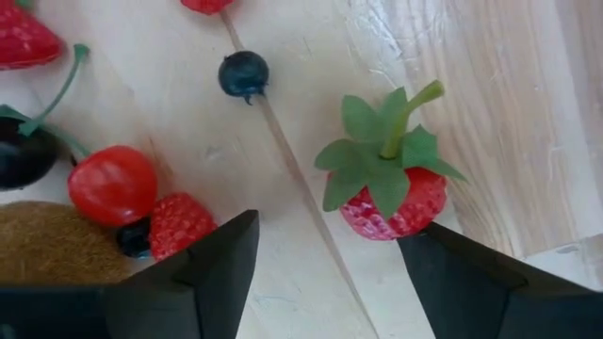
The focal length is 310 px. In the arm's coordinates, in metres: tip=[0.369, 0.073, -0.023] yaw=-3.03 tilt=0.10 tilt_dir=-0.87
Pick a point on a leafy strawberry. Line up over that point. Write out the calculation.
Leafy strawberry: pixel (391, 203)
Going straight down, the gripper lands at: (332, 223)
Offset right in the image: about 0.012 m
Offset up in the image: about 0.019 m
Image right, in the arm's axes = (cos(yaw), sin(yaw)) = (cos(-3.03), sin(-3.03)) = (-0.994, -0.111)
Image up, in the arm's axes = (-sin(yaw), cos(yaw)) = (0.111, -0.994)
Move = offset right * image right + offset up * image up = 0.012 * (-0.994, -0.111) + 0.019 * (0.111, -0.994) = (-0.010, -0.020) m
Goal = tip + move = (0.369, 0.073) + (-0.010, -0.020) = (0.359, 0.053) m
Distance to move = sqrt((-0.010)^2 + (-0.020)^2) = 0.022 m
Lined up already (within 0.02 m)? 0.022 >= 0.02, so no
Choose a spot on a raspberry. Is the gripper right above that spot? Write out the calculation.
Raspberry: pixel (179, 224)
Going straight down, the gripper lands at: (332, 223)
Offset right in the image: about -0.048 m
Offset up in the image: about 0.005 m
Image right, in the arm's axes = (cos(yaw), sin(yaw)) = (cos(-3.03), sin(-3.03)) = (-0.994, -0.111)
Image up, in the arm's axes = (-sin(yaw), cos(yaw)) = (0.111, -0.994)
Move = offset right * image right + offset up * image up = -0.048 * (-0.994, -0.111) + 0.005 * (0.111, -0.994) = (0.048, 0.000) m
Goal = tip + move = (0.369, 0.073) + (0.048, 0.000) = (0.417, 0.073) m
Distance to move = sqrt(0.048^2 + 0.000^2) = 0.048 m
Lined up (within 0.02 m)? 0.048 >= 0.02, so no
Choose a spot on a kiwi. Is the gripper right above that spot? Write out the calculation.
Kiwi: pixel (47, 247)
Going straight down, the gripper lands at: (332, 223)
Offset right in the image: about -0.082 m
Offset up in the image: about 0.002 m
Image right, in the arm's axes = (cos(yaw), sin(yaw)) = (cos(-3.03), sin(-3.03)) = (-0.994, -0.111)
Image up, in the arm's axes = (-sin(yaw), cos(yaw)) = (0.111, -0.994)
Move = offset right * image right + offset up * image up = -0.082 * (-0.994, -0.111) + 0.002 * (0.111, -0.994) = (0.082, 0.007) m
Goal = tip + move = (0.369, 0.073) + (0.082, 0.007) = (0.451, 0.080) m
Distance to move = sqrt(0.082^2 + 0.007^2) = 0.082 m
Lined up (within 0.02 m)? 0.082 >= 0.02, so no
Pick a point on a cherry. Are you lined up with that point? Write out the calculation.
Cherry: pixel (111, 184)
Going straight down, the gripper lands at: (332, 223)
Offset right in the image: about -0.066 m
Offset up in the image: about 0.019 m
Image right, in the arm's axes = (cos(yaw), sin(yaw)) = (cos(-3.03), sin(-3.03)) = (-0.994, -0.111)
Image up, in the arm's axes = (-sin(yaw), cos(yaw)) = (0.111, -0.994)
Move = offset right * image right + offset up * image up = -0.066 * (-0.994, -0.111) + 0.019 * (0.111, -0.994) = (0.068, -0.012) m
Goal = tip + move = (0.369, 0.073) + (0.068, -0.012) = (0.437, 0.061) m
Distance to move = sqrt(0.068^2 + (-0.012)^2) = 0.069 m
Lined up (within 0.02 m)? 0.069 >= 0.02, so no
